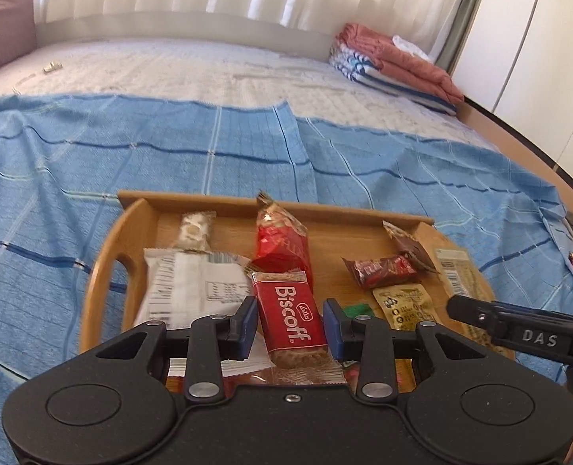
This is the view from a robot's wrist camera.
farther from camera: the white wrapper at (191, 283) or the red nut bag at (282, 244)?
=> The red nut bag
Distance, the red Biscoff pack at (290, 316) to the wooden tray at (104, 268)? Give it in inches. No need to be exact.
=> 5 inches
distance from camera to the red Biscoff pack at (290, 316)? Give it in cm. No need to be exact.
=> 16 centimeters
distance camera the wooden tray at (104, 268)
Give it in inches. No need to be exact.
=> 7 inches
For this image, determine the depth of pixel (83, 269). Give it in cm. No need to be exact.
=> 19 centimeters
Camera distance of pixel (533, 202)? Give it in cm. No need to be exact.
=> 56 centimeters
